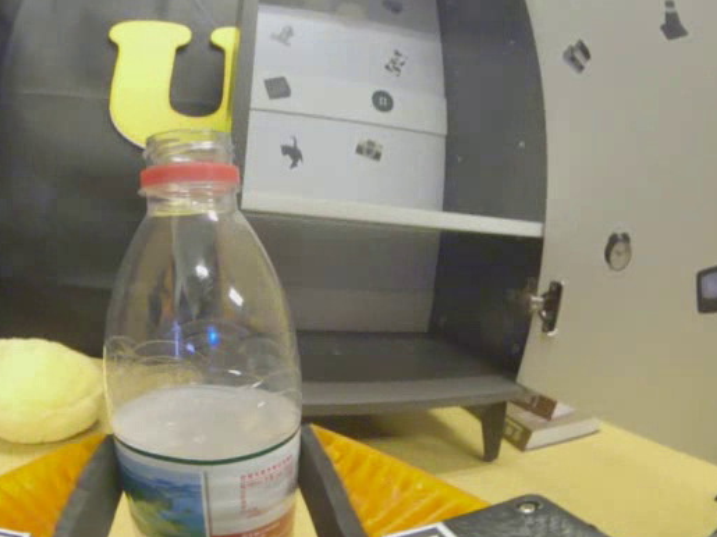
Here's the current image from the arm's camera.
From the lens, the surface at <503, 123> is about 62 centimetres away.
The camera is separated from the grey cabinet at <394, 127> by 75 centimetres.
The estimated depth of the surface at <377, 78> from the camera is 74 centimetres.
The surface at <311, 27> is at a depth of 69 centimetres.
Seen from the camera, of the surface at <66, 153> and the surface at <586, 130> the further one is the surface at <66, 153>.
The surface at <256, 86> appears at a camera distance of 66 centimetres.
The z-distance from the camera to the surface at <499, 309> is 61 centimetres.
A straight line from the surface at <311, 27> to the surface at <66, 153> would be 54 centimetres long.
